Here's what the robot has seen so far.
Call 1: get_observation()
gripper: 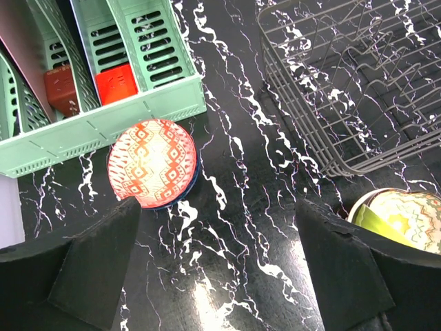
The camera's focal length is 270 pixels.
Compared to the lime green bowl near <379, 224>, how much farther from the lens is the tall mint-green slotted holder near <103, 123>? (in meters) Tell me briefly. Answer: Estimated 0.100 metres.
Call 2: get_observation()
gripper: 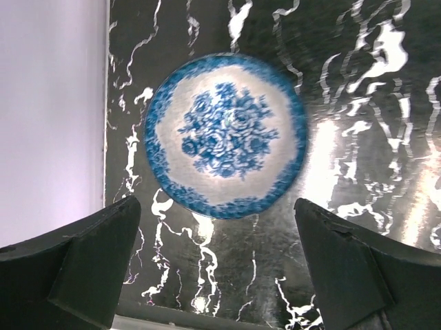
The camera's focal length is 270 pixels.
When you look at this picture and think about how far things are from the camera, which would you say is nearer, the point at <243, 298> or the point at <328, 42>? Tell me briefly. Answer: The point at <328, 42>, by the look of it.
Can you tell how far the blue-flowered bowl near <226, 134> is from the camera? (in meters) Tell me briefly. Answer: About 0.230 metres from the camera.
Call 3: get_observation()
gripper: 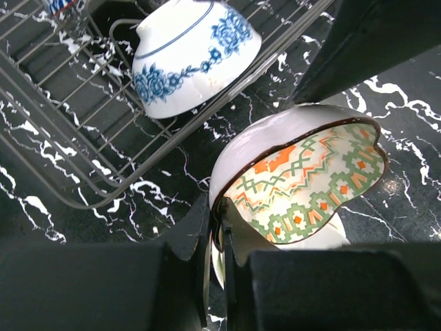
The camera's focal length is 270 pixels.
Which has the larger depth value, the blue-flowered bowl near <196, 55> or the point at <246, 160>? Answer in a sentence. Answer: That would be the blue-flowered bowl near <196, 55>.
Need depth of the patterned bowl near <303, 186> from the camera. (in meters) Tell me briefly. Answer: Close to 0.174 metres.
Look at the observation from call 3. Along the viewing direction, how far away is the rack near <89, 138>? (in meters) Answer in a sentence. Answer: I'd say 0.281 metres.
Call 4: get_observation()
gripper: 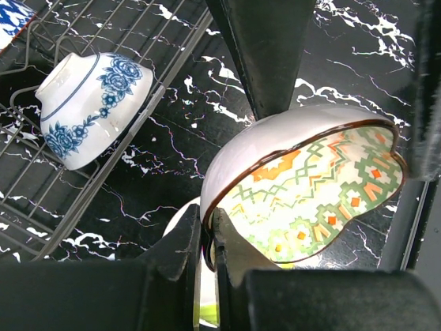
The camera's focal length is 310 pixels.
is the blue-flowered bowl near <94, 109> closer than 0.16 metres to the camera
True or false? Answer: false
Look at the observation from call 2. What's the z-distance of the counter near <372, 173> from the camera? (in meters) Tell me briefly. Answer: 0.241 metres or so.
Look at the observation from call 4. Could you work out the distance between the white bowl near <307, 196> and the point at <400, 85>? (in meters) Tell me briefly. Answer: Estimated: 0.327 metres.
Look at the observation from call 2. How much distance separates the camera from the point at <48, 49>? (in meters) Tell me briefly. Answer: Roughly 0.189 metres from the viewpoint.
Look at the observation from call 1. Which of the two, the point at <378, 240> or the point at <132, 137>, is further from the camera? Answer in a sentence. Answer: The point at <132, 137> is more distant.
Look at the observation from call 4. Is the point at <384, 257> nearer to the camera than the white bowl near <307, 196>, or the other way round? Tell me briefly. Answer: Going with the white bowl near <307, 196>.
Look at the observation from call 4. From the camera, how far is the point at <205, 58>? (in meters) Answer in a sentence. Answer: Its depth is about 0.383 metres.
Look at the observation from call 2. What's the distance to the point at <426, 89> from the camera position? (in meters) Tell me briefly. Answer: About 0.220 metres.
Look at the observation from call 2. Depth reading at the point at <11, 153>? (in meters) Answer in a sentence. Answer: The depth is 0.176 metres.
